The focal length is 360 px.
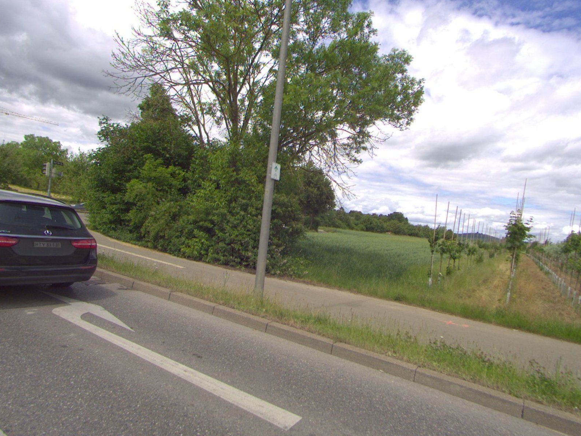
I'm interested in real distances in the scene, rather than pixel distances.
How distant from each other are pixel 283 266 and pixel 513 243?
332 inches

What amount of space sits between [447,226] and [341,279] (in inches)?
213

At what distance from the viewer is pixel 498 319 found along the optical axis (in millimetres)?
9964

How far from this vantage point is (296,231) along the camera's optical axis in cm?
1391

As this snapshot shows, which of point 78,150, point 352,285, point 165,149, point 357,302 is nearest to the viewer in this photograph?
point 357,302

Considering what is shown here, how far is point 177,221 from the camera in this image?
14.3 metres

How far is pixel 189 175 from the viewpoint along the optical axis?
17659 mm

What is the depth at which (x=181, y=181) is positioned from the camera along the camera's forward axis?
689 inches

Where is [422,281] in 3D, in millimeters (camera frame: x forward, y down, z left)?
(14482, 2464, -5331)

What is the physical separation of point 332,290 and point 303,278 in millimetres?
1412

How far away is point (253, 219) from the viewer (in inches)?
521

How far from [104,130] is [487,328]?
18250mm

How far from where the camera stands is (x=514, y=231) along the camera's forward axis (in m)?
13.0

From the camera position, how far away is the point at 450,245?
16.6m

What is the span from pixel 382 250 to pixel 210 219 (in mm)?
17743

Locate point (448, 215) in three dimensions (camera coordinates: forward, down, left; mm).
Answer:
(15147, -110, -6680)

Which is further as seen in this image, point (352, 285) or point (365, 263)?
point (365, 263)

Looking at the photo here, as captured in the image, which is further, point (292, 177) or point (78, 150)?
point (78, 150)

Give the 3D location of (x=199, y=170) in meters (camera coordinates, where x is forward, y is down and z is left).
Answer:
(16.76, -2.12, 4.25)

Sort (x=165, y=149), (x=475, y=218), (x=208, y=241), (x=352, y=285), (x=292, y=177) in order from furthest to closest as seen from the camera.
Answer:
(x=475, y=218) > (x=165, y=149) > (x=292, y=177) > (x=208, y=241) > (x=352, y=285)

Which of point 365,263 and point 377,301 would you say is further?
point 365,263

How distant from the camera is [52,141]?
6396cm

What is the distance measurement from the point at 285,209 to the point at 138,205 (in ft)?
25.0
